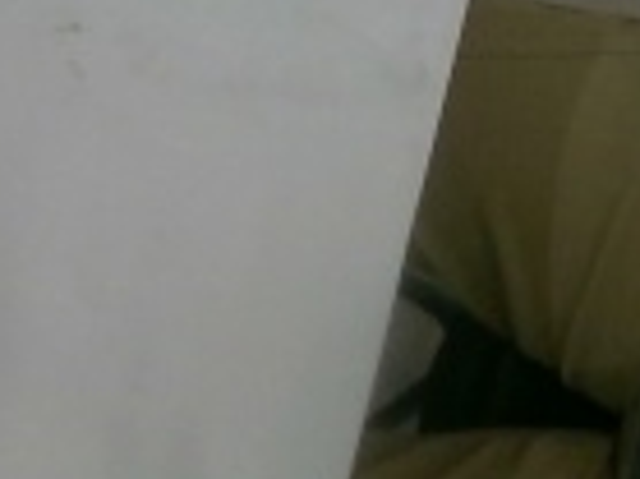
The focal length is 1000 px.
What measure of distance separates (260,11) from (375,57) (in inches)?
1.58

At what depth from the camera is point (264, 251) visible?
336mm

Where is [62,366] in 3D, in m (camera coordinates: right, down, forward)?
(-0.085, 0.042, 0.322)

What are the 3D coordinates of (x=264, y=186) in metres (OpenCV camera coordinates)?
(-0.019, -0.017, 0.334)

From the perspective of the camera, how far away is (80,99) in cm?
31.6

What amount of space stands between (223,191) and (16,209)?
0.068m

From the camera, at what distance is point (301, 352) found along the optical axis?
1.122ft

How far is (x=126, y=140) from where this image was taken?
0.321 meters

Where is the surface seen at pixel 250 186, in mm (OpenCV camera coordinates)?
(-24, -17, 333)

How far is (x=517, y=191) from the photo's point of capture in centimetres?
49.5

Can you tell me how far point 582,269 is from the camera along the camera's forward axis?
0.504m

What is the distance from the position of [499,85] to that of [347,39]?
0.167 meters

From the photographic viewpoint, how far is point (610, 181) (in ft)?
1.611

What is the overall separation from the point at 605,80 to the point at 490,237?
0.084 m

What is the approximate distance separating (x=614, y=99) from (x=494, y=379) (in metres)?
0.177

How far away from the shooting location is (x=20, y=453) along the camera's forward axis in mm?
321

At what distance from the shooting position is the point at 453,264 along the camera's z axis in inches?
20.85
